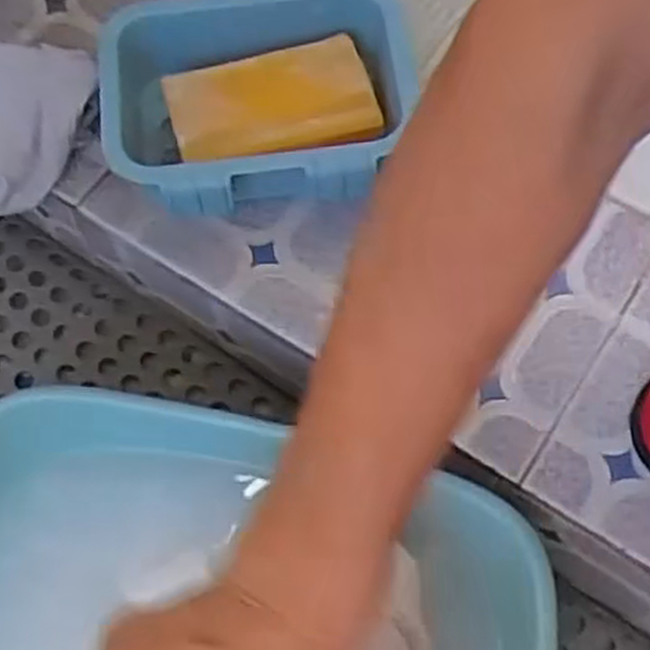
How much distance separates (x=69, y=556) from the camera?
481 mm

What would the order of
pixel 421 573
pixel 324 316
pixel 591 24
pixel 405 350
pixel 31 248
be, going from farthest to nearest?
pixel 31 248
pixel 324 316
pixel 421 573
pixel 405 350
pixel 591 24

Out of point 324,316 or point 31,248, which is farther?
point 31,248

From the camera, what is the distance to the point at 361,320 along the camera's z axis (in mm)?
297

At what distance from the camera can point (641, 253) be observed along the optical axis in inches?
20.74

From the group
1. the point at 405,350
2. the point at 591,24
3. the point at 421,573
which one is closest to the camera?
the point at 591,24

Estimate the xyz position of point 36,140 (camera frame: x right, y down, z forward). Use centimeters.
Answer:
(-16.8, -10.8, 52.6)

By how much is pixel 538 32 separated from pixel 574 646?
0.383 m

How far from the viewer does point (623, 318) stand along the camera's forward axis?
1.678 feet

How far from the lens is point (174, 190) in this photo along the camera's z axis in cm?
48.4

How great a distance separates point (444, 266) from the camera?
292 mm

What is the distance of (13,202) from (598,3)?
37.8cm

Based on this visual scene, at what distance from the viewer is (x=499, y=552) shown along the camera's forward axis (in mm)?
465

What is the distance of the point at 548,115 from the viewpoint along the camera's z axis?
11.11 inches

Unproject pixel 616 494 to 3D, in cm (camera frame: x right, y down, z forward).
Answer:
(14.7, 8.5, 47.0)

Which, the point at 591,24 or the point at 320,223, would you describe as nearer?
the point at 591,24

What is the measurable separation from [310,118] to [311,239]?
6.9 centimetres

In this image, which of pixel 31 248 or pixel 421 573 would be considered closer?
pixel 421 573

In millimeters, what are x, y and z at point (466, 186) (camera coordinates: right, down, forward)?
(44, -44, 289)

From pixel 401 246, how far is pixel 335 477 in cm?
7.9

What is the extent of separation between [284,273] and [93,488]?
159 mm

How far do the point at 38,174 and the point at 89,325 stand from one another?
0.114 m

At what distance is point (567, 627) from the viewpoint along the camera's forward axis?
0.543 meters
